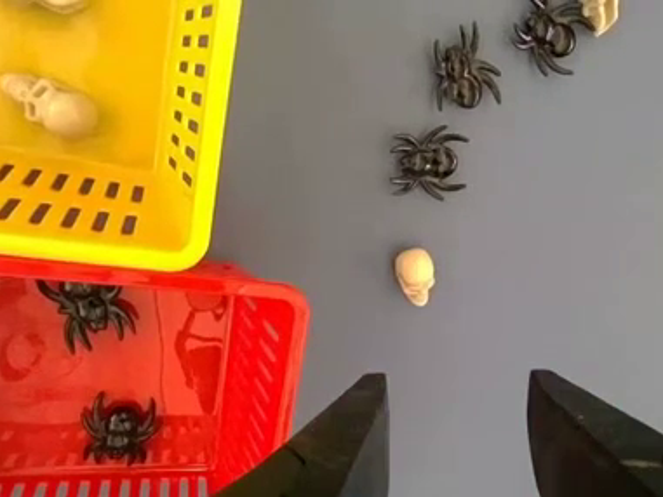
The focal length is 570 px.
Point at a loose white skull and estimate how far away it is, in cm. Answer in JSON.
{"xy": [413, 273], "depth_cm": 22.1}
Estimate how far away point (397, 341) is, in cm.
24.3
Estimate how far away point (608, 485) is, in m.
0.071
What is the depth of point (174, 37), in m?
0.171
